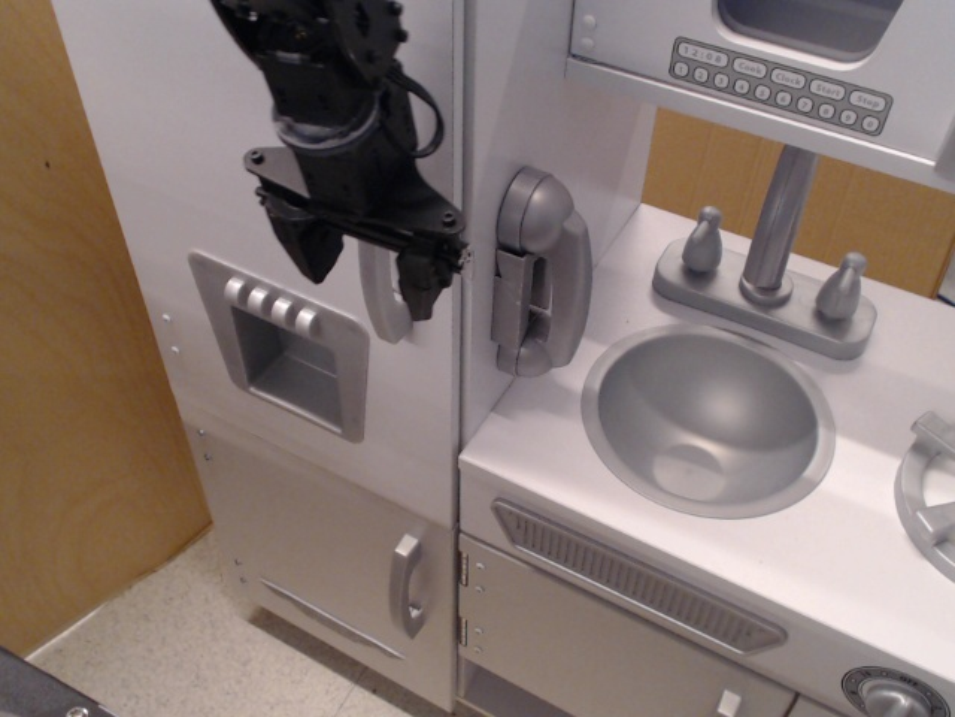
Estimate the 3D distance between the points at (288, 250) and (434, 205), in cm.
8.4
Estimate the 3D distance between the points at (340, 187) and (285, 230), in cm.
5.6
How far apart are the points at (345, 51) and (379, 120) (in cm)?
4.4
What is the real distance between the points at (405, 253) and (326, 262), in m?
0.069
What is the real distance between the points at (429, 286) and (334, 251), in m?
0.076
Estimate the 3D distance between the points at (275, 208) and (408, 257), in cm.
6.6
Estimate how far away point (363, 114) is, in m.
0.330
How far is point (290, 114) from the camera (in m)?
0.324
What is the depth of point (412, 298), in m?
0.394
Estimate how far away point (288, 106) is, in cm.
32.1
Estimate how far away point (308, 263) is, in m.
0.415
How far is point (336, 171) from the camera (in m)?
0.343
